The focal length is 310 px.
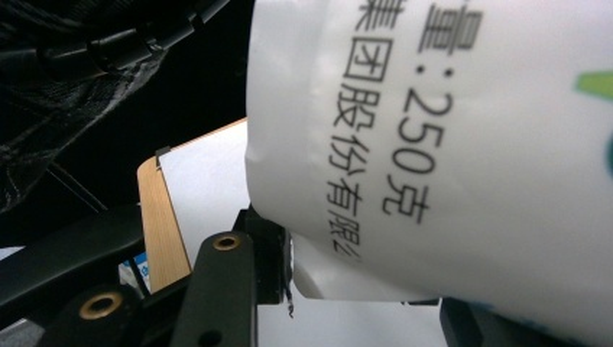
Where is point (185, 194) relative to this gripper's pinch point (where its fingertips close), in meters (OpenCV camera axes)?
(-0.135, 0.013, 0.219)

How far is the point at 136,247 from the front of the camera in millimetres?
352

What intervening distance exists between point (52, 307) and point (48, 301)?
0.01 m

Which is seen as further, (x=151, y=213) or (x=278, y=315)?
(x=151, y=213)

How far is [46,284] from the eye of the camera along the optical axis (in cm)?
32.0

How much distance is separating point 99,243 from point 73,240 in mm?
37

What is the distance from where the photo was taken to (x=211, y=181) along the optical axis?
333 mm

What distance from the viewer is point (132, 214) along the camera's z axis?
1.268 ft

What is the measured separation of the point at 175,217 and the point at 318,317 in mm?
193

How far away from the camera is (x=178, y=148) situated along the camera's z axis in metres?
0.41

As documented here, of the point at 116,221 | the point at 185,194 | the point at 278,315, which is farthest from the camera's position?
the point at 116,221

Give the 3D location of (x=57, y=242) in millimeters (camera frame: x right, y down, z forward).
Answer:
(-289, 79, 362)

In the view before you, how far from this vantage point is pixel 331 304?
0.641 ft

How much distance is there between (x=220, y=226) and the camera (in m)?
0.28

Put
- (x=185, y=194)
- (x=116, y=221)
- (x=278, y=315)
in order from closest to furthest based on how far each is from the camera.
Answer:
(x=278, y=315) < (x=185, y=194) < (x=116, y=221)

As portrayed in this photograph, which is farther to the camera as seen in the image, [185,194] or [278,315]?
[185,194]

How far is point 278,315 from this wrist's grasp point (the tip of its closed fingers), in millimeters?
121

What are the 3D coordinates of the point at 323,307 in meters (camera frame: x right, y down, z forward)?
(0.011, 0.083, 0.195)

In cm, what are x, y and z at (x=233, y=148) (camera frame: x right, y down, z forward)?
(-8.5, -3.1, 37.1)

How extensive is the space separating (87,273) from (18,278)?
0.06 metres

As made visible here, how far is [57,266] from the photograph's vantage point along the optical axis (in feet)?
1.09

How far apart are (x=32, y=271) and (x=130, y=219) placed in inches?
4.07

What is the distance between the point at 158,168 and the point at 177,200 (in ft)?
0.30

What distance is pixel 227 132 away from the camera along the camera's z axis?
1.329ft
